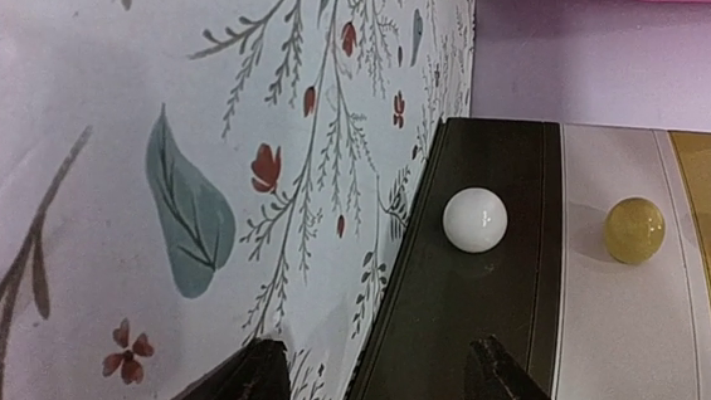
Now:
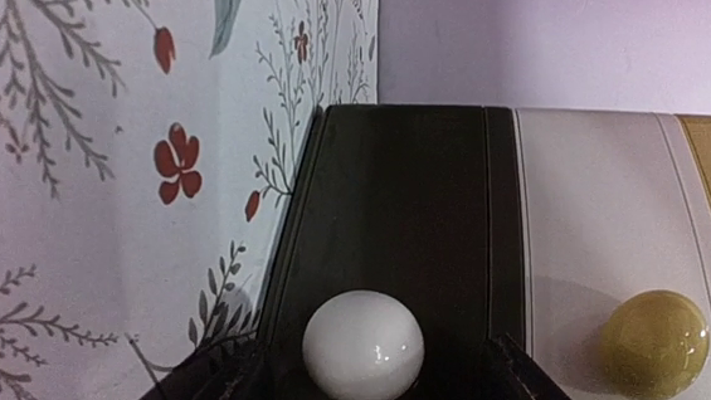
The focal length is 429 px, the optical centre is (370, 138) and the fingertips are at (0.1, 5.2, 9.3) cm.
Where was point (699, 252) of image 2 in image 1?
[671, 199]
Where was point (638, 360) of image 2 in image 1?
[621, 232]
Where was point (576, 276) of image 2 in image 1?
[593, 204]
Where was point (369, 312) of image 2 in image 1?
[480, 195]
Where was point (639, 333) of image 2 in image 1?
[621, 216]
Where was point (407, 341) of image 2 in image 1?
[499, 213]
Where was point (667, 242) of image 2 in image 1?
[650, 192]
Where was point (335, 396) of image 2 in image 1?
[458, 246]
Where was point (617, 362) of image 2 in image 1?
[610, 236]
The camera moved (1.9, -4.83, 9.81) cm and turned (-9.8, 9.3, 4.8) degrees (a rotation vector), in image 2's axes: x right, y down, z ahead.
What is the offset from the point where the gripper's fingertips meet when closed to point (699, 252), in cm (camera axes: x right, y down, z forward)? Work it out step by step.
Match in image 1: (671, 199)
Lens distortion: too large to triangulate
Depth ≈ 10.2 cm
Right of the camera ≈ 10.1 cm
Down from the camera ≈ 3.5 cm
Offset = (right, down, depth) - fingertips = (10.1, 3.5, 10.2) - (0.1, 5.2, 9.3) = (10.0, -1.7, 0.9) cm
Between the fingers? no
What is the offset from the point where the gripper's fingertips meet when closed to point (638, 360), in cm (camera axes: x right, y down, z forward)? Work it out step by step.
Match in image 1: (621, 232)
Lens distortion: too large to triangulate
Depth ≈ 7.5 cm
Right of the camera ≈ 6.1 cm
Down from the camera ≈ 5.1 cm
Offset = (right, down, depth) - fingertips = (6.1, 5.1, 7.5) - (0.1, 5.2, 9.3) = (6.0, -0.1, -1.8) cm
Between the fingers? no
